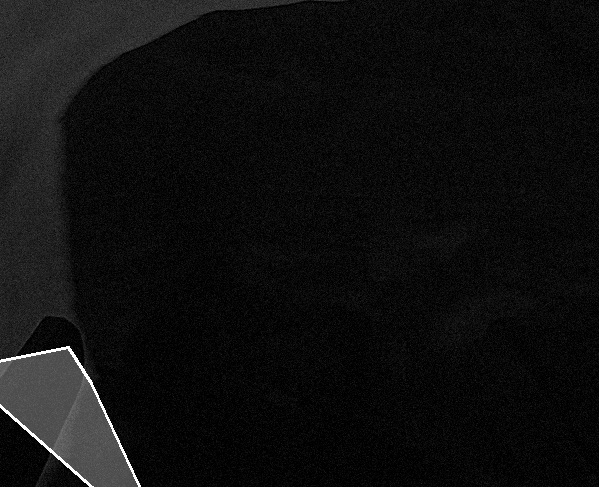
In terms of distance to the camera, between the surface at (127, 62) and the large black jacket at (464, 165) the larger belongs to the surface at (127, 62).
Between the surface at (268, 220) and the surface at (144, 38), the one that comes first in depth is the surface at (268, 220).
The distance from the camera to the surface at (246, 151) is 17.1 centimetres.
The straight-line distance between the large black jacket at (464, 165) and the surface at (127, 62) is 13.3 centimetres.
